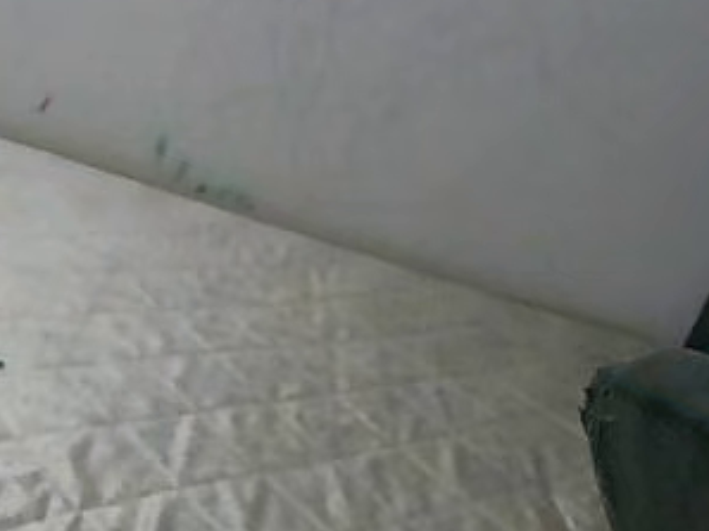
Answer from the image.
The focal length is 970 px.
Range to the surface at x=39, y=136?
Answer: ~1.37 m.
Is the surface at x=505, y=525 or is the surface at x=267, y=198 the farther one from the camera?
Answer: The surface at x=267, y=198.
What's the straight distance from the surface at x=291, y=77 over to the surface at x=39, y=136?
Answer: ~0.37 m.
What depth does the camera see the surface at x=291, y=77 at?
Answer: ~1.35 m.
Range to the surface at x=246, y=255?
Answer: ~1.25 m.
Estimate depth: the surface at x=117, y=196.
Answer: ~1.28 m.
